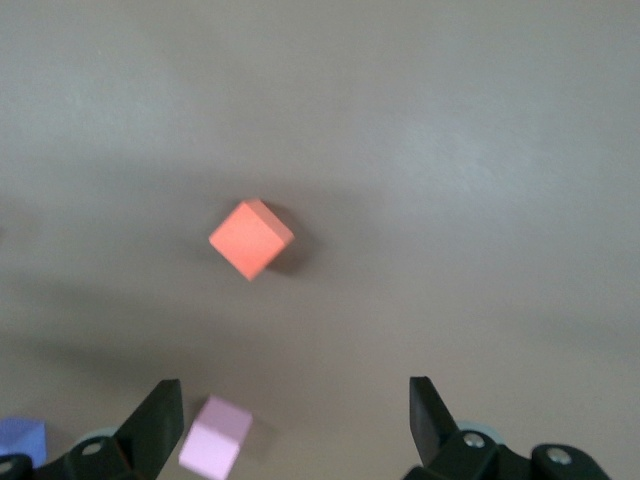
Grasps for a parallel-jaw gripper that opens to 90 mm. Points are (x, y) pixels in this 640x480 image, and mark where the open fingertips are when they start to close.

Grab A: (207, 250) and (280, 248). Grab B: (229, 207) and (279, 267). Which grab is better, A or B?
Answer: B

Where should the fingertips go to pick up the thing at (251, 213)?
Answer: [[227, 211], [280, 263]]

